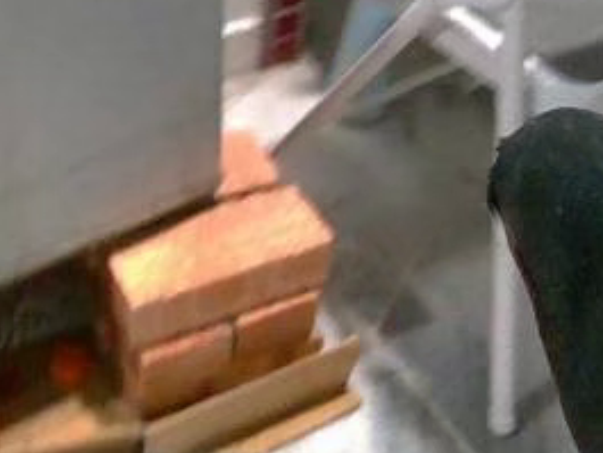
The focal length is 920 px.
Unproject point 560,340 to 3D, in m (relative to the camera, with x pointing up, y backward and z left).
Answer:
(-0.011, -0.096, -0.025)

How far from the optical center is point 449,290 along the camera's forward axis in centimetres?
108.0

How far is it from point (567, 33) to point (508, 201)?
28.19 inches

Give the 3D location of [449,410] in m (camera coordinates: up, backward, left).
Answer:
(-0.180, -0.978, -0.141)

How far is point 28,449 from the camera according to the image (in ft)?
2.799

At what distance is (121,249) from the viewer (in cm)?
84.2

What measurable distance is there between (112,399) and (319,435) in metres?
0.207

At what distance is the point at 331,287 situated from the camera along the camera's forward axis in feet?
3.501

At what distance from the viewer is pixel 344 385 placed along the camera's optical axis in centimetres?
98.4

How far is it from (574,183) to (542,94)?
68.3cm

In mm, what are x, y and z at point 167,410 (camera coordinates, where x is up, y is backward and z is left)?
(-179, -912, 134)

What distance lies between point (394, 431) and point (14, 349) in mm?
396

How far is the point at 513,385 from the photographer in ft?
3.067

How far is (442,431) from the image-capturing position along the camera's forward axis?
3.158 ft

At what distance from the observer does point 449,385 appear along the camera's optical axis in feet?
3.275

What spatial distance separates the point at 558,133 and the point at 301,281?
0.799 meters

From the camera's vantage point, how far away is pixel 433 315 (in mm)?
1054
